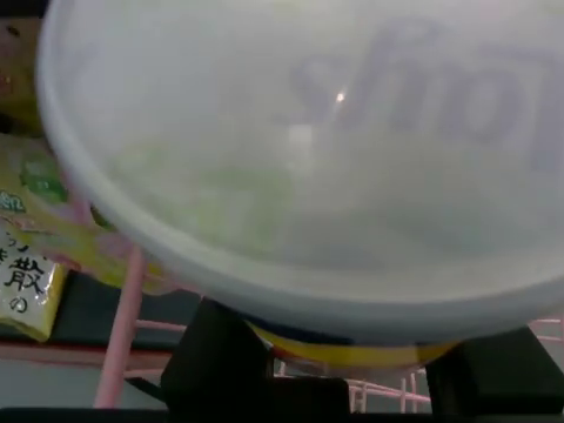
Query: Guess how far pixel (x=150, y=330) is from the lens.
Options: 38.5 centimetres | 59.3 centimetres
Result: 38.5 centimetres
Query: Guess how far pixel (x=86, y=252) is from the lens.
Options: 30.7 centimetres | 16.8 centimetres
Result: 30.7 centimetres
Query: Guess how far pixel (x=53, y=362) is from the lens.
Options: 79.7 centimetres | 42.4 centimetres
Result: 42.4 centimetres
